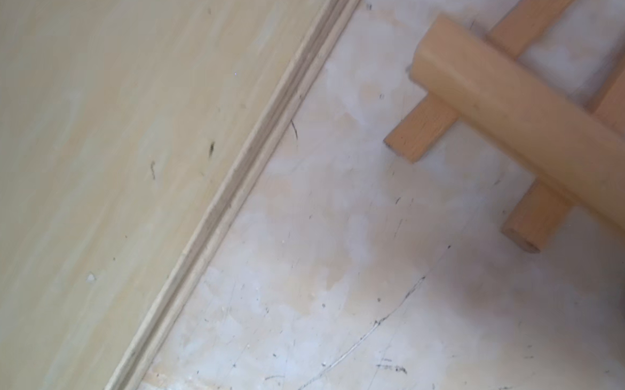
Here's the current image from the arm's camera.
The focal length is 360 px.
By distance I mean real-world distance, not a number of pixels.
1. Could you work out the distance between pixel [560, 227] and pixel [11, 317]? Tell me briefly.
That's roughly 11.8 inches.
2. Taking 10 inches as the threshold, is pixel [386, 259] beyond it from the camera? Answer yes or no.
No.
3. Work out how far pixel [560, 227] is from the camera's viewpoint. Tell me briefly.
Roughly 7.4 inches from the viewpoint.
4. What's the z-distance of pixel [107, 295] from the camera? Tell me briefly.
Depth: 7.5 inches.
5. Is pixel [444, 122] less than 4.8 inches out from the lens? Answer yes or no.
No.
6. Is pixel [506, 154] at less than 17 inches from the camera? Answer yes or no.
Yes.
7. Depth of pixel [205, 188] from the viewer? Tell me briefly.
I'd estimate 7.5 inches.
